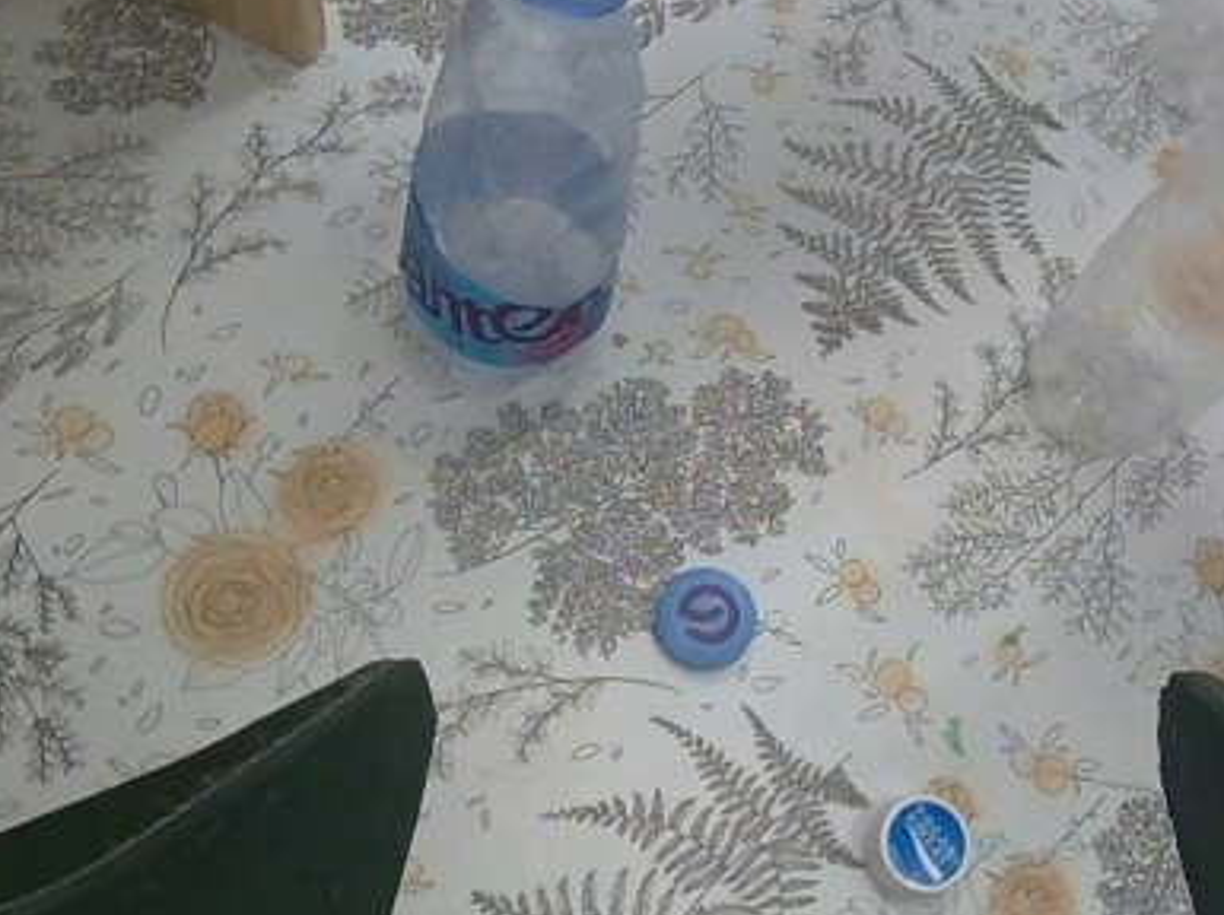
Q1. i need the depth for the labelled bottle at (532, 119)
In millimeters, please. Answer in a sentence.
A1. In camera coordinates, the labelled bottle at (532, 119) has a depth of 295 mm.

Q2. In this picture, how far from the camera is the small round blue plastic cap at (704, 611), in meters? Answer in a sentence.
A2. The small round blue plastic cap at (704, 611) appears at a camera distance of 0.383 m.

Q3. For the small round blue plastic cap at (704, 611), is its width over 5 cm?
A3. no

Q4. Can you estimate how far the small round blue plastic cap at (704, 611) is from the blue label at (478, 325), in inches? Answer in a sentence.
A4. Going straight from the blue label at (478, 325) to the small round blue plastic cap at (704, 611) covers 4.2 in.

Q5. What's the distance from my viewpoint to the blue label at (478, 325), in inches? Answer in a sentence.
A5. In camera coordinates, the blue label at (478, 325) has a depth of 13.8 in.

